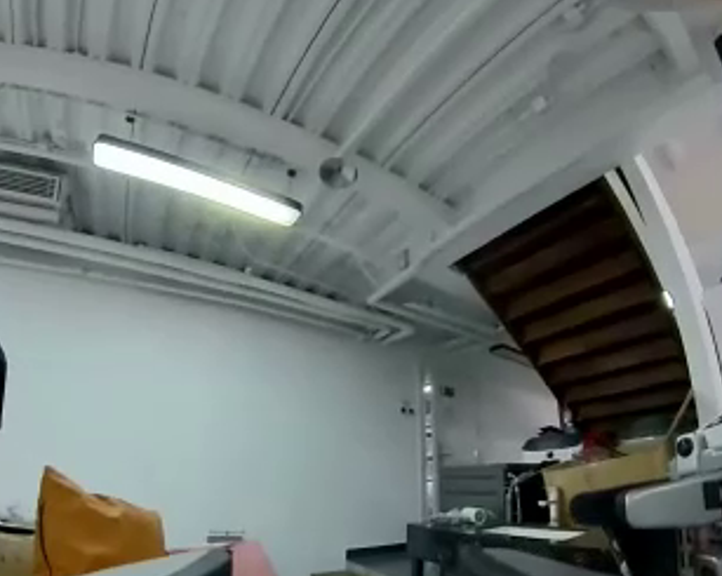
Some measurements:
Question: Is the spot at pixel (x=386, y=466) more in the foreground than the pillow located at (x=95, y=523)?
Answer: No

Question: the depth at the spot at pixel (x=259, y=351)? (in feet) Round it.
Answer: 10 feet

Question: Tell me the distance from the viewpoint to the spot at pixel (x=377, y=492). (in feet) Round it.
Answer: 10 feet

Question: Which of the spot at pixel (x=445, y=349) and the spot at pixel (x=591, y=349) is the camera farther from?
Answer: The spot at pixel (x=445, y=349)

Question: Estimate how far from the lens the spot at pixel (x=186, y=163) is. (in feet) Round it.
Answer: 6 feet

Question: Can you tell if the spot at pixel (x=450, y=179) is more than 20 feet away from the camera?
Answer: No

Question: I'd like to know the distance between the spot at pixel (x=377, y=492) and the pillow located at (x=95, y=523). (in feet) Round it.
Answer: 10 feet

